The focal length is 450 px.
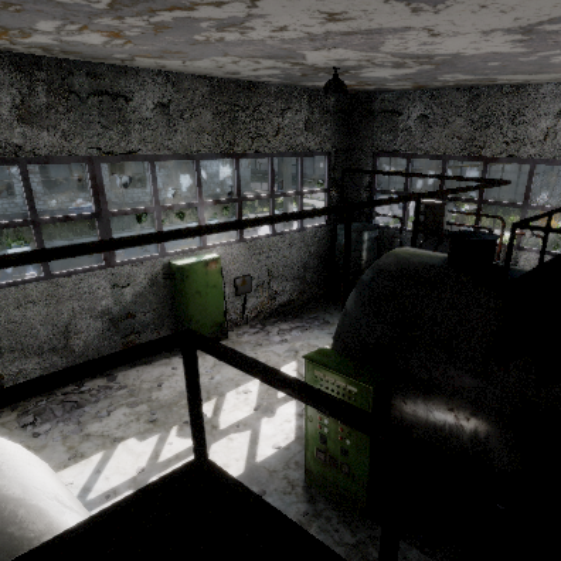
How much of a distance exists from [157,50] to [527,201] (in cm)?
996

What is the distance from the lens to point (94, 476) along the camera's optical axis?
7954 millimetres

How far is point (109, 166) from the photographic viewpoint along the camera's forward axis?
42736 mm

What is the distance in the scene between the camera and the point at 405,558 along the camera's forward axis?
5.96 meters

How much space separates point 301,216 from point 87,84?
6383 mm

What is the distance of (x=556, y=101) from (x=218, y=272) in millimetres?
9847

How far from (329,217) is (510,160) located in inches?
244

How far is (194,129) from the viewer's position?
12.2m

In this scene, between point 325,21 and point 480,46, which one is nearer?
point 325,21

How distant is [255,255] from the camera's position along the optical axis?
1440 cm

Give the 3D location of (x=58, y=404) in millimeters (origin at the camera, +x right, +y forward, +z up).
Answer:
(-4719, 9952, -2722)

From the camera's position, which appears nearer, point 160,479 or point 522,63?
point 160,479

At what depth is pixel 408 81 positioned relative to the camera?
12179mm

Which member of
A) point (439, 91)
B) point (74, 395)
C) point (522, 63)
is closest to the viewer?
point (522, 63)

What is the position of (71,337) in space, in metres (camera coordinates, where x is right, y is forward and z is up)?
(-4.82, 10.95, -1.41)

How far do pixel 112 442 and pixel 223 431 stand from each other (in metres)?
2.12

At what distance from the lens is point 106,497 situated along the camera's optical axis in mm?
7419

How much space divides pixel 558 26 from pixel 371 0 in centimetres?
270

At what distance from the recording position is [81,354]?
36.7ft

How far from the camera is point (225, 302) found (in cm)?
1351

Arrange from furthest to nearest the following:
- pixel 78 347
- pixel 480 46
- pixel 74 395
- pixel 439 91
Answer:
1. pixel 439 91
2. pixel 78 347
3. pixel 74 395
4. pixel 480 46

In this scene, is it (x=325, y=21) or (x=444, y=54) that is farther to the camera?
(x=444, y=54)

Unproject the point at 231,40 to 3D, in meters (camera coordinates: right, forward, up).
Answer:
(-0.71, 7.59, 3.65)
